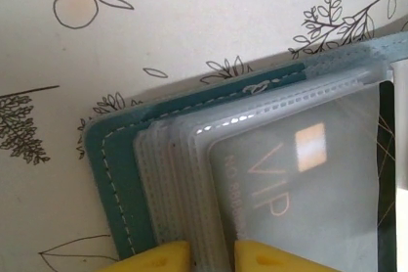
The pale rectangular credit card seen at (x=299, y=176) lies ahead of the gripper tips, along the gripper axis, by 0.010 meters.
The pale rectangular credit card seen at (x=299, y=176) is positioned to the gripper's right.
